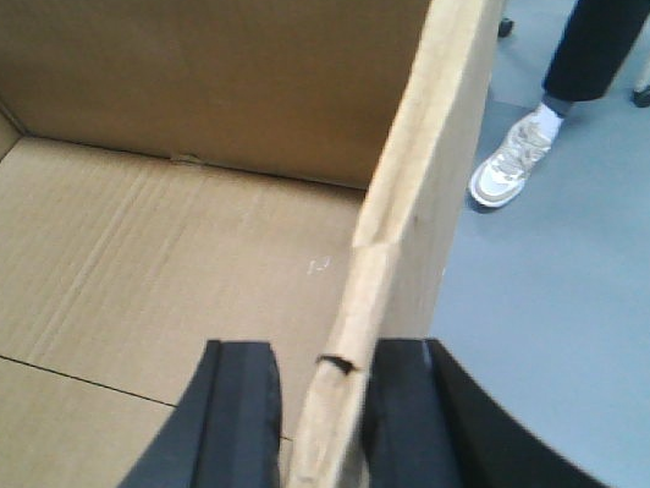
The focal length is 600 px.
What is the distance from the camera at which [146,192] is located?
378mm

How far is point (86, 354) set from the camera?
320 millimetres

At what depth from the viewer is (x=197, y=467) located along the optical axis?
80 mm

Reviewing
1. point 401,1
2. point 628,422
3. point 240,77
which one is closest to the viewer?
point 401,1

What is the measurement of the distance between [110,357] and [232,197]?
118mm

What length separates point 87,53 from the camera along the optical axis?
0.321m

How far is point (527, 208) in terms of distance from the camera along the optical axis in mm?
1075

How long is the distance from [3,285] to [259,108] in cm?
18.1

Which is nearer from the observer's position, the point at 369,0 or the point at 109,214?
the point at 369,0

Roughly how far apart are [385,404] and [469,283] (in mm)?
995

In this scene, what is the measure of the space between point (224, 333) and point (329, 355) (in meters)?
0.224

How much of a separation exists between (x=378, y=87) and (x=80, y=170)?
21.5 centimetres

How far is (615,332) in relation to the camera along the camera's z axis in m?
1.043

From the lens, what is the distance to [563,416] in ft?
3.376

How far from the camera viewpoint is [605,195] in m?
1.071

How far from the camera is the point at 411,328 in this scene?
16.1 cm

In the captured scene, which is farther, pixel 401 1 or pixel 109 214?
pixel 109 214

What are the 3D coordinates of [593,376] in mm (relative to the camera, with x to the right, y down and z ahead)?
(448, 220, 1037)

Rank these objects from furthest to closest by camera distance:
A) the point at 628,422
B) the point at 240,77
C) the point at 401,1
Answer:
the point at 628,422
the point at 240,77
the point at 401,1

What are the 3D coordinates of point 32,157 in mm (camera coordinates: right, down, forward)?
(-198, -59, 406)

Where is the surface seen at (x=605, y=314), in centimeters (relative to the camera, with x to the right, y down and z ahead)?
(47.5, 12.0, 104.6)

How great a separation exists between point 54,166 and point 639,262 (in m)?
0.974
